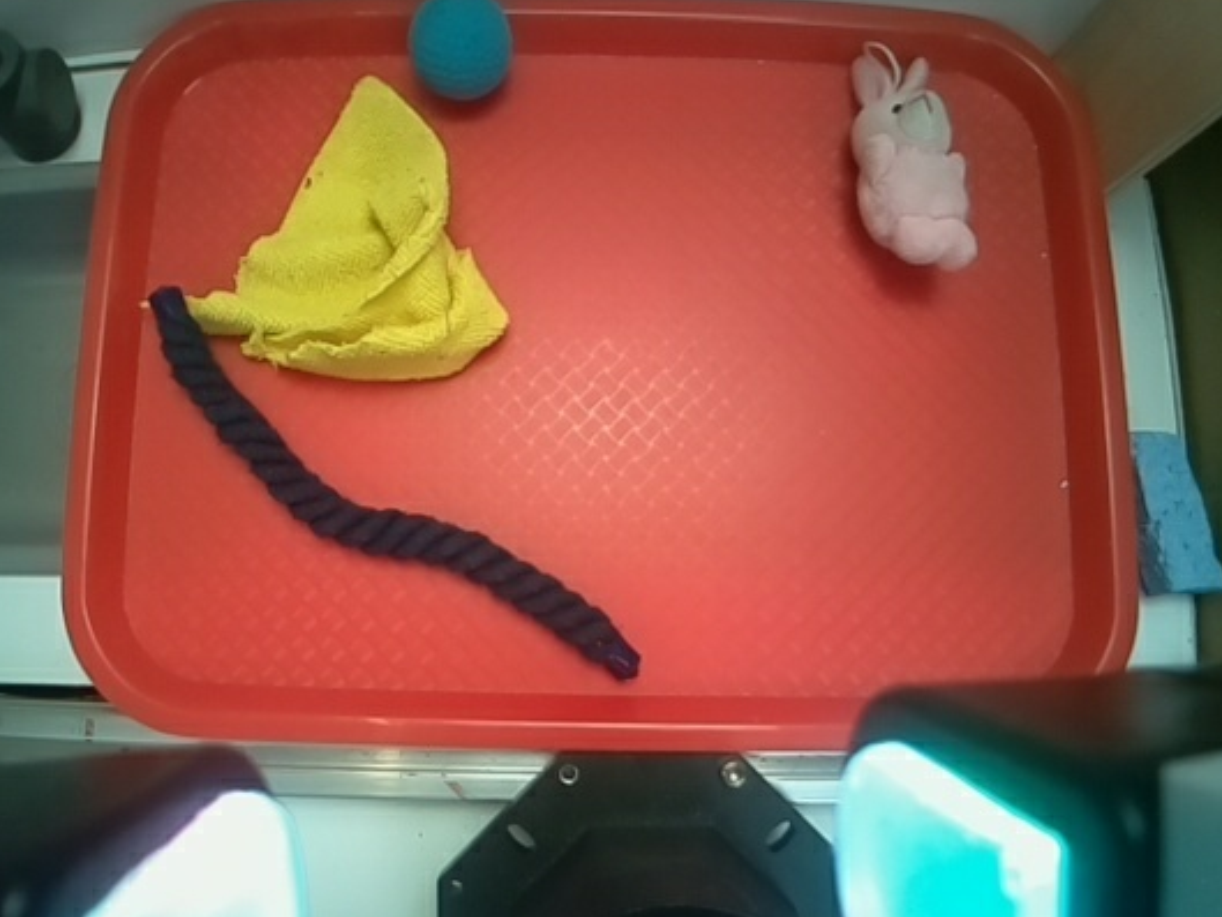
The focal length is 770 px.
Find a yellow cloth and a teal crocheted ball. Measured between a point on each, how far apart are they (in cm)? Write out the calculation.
Yellow cloth: pixel (361, 252), depth ≈ 28.2 cm
Teal crocheted ball: pixel (460, 42), depth ≈ 27.8 cm
Offset in the image plane ≈ 8.8 cm
Depth offset = 28.2 − 27.8 = 0.4 cm
Total distance = √(offset in the image plane² + depth offset²) = √(8.8² + 0.4²) = 8.8 cm
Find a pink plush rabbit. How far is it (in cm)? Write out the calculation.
Position in the image: (911, 160)
Edges: (858, 164), (956, 150)
Span in pixels = √((956 − 858)² + (164 − 150)²) = 99 px
Actual span ≈ 3.8 cm
Distance from the camera = focal length × actual span / span in pixels = 770 × 3.8 / 99 = 29.6 cm
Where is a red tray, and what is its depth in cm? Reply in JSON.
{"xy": [795, 497], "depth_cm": 29.1}
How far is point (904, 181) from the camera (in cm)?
27.4
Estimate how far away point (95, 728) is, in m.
0.284
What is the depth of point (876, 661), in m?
0.285
